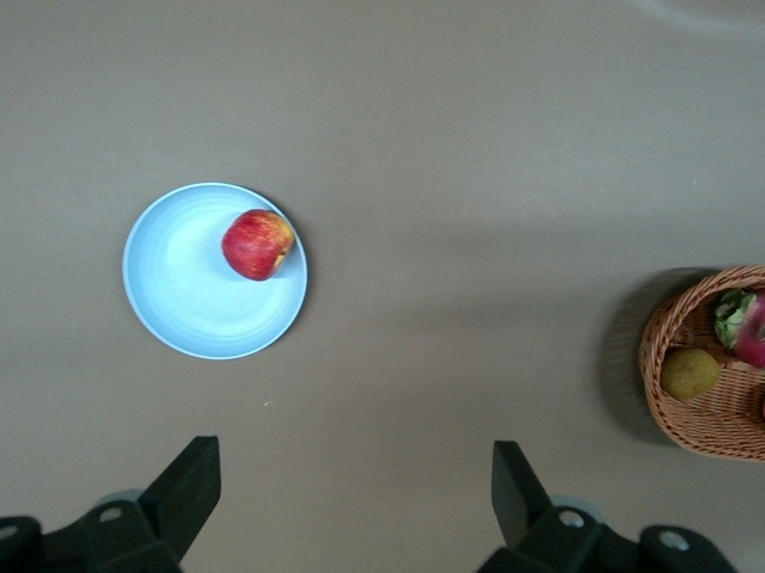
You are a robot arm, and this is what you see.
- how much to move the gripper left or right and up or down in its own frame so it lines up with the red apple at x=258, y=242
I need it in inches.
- Move the gripper 4.7 inches left and 3.3 inches up.
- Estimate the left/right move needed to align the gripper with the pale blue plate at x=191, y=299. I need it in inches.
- Should be 8.5 inches left.
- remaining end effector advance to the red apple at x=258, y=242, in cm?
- The red apple at x=258, y=242: 31.2 centimetres.
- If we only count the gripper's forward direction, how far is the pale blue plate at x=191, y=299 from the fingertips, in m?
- 0.376 metres ahead.
